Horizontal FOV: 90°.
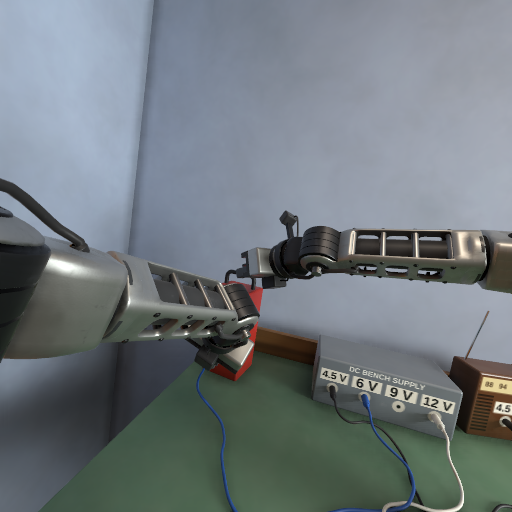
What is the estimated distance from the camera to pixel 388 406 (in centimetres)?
49.5

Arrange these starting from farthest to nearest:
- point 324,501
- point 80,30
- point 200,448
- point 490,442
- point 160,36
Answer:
point 160,36 → point 80,30 → point 490,442 → point 200,448 → point 324,501

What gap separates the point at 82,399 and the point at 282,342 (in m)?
0.629

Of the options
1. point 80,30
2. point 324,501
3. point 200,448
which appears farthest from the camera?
point 80,30

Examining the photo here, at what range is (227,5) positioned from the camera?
2.371 ft

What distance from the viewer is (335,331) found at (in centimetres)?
70.1

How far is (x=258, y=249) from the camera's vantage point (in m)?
0.436

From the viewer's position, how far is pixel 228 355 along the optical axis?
0.404 m

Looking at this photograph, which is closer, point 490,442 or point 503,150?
point 490,442

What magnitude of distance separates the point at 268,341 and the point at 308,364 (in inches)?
4.78

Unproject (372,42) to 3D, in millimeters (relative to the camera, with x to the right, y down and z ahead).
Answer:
(293, -537, 641)

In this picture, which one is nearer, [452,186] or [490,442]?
[490,442]

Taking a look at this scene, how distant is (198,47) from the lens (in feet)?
2.460

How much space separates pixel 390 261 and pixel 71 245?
0.337m

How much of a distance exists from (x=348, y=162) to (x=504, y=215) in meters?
0.377

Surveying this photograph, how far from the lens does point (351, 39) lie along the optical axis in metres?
0.652

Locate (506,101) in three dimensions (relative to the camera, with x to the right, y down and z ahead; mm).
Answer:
(573, -353, 582)

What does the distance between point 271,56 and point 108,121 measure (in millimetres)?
480

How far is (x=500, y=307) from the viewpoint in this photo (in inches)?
23.89

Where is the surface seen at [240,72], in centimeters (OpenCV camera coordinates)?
(-4.4, -52.2, 72.4)

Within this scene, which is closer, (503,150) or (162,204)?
(503,150)

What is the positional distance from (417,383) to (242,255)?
1.338ft

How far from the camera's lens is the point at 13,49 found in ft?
1.551
